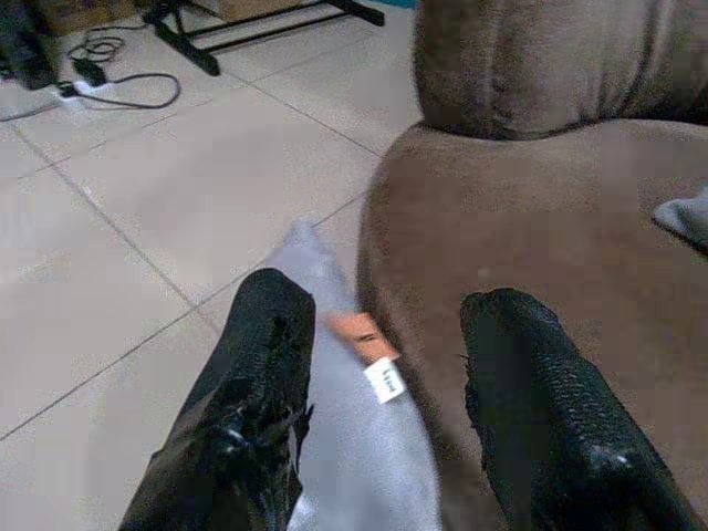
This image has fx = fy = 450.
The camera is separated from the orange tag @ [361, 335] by 32.0cm.
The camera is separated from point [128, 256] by 82.4cm.
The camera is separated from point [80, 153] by 101.9cm.
